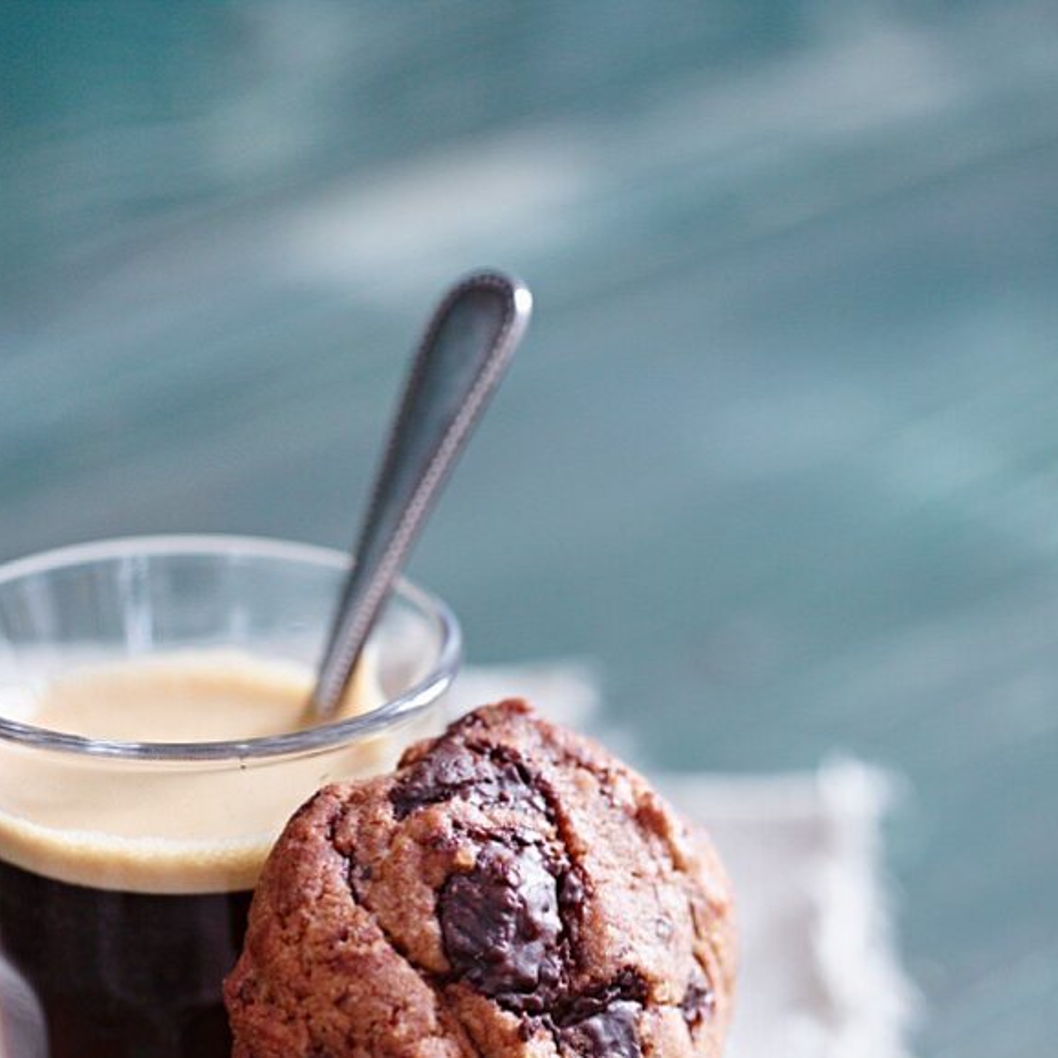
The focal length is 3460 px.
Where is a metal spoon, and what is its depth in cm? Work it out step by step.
Location: (423, 454)
Edges: (310, 716), (500, 273)
Size in the image = sqrt((500 - 310)^2 + (716 - 273)^2) = 482 px
Physical size ≈ 5.6 cm
Distance = focal length * physical size / size in the image = 3460 * 5.6 / 482 = 40.2 cm
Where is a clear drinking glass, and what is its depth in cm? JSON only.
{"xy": [147, 901], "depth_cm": 38.1}
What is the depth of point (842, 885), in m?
0.506
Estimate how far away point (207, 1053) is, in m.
0.393
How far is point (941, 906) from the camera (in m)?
0.506
